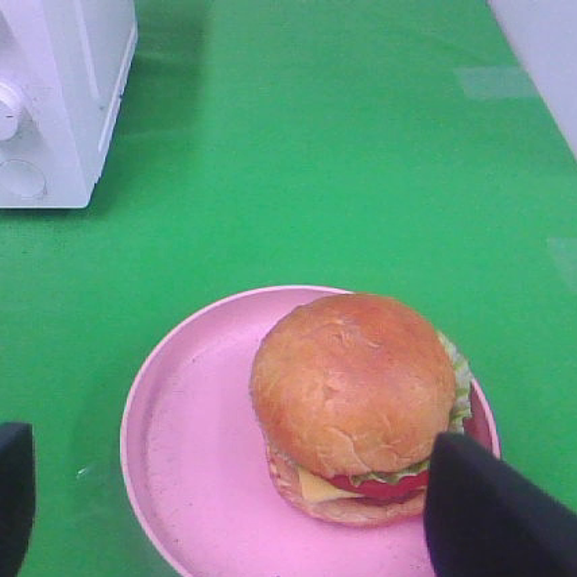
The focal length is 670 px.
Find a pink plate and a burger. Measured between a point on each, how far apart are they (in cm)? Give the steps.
Pink plate: pixel (198, 486), depth: about 37.9 cm
Burger: pixel (355, 403), depth: about 30.7 cm
Gap in the image plane: about 9.5 cm
Depth gap = 37.9 - 30.7 = 7.2 cm
Total distance = sqrt(gap in the image plane^2 + depth gap^2) = sqrt(9.5^2 + 7.2^2) = 11.9 cm
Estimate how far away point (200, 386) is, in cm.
42.3
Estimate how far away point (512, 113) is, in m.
0.625
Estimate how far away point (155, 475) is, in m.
0.383
